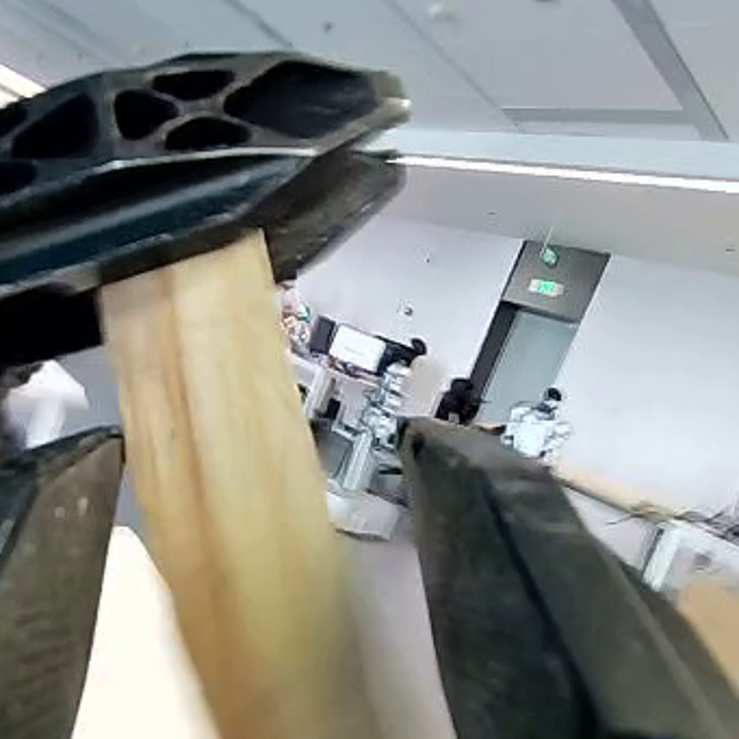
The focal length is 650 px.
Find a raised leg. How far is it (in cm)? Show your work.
Location: (219, 380)
Endpoints: (167, 586), (337, 535)
Size in pixels = √((337 - 167)² + (586 - 535)²) = 177 px
Real size ≈ 2.5 cm
Depth = focal length · real size / size in pixels = 650 · 2.5 / 177 = 9.2 cm
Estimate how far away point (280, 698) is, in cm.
8.7
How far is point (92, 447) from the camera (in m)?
0.085
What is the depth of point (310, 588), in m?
0.091
